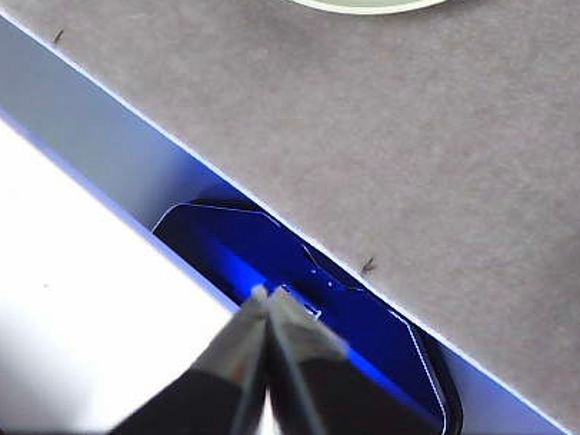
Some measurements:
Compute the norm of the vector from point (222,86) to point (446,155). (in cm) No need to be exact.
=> 12
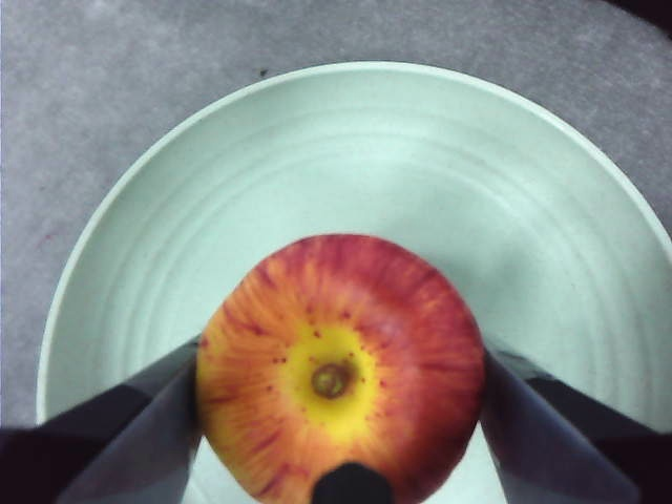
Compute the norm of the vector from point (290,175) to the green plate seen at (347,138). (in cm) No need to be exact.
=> 3
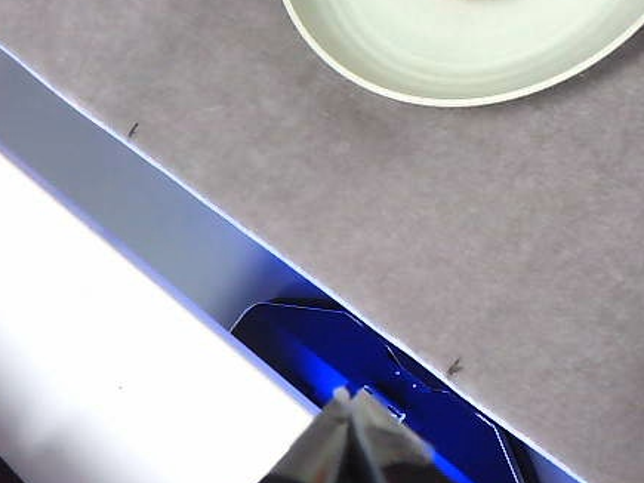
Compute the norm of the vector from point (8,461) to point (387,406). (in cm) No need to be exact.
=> 57
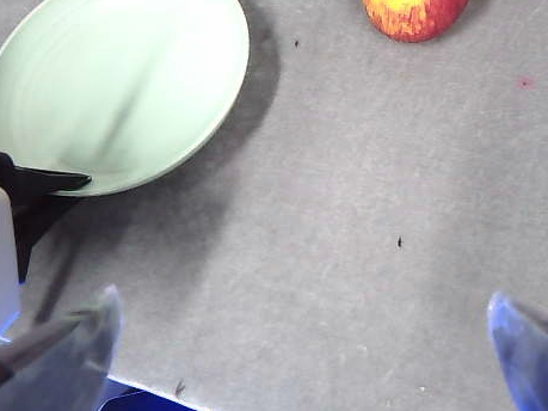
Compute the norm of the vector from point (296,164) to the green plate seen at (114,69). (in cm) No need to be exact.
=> 17
